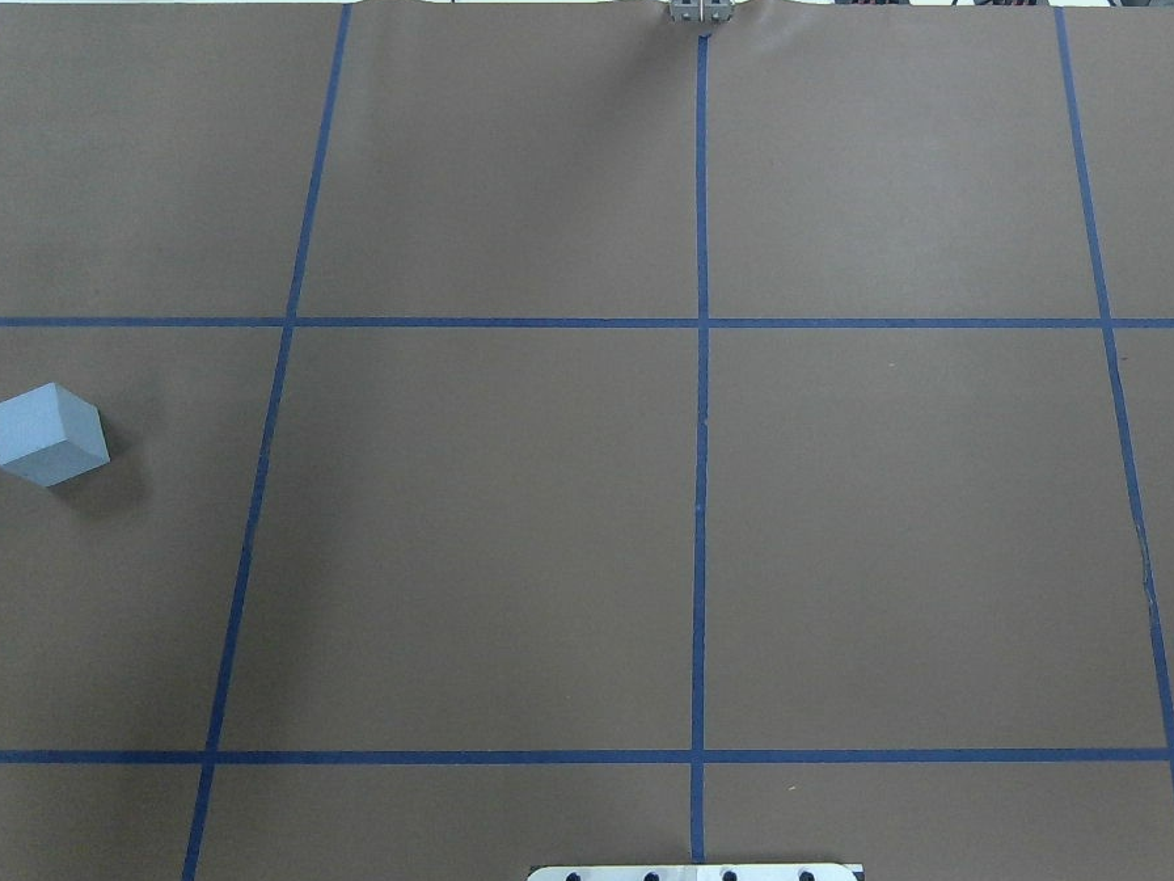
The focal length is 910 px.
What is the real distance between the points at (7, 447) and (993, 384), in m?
0.888
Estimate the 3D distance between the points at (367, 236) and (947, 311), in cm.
59.5
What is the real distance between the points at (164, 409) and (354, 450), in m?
0.187
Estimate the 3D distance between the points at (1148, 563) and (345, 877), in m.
0.729
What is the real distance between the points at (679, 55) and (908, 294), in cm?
38.5
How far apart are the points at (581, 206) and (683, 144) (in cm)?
13.3
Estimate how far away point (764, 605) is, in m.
0.802
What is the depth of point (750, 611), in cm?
79.9
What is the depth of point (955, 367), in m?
0.890
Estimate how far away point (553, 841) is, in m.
0.733
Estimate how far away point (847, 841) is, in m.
0.737
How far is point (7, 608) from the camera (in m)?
0.791
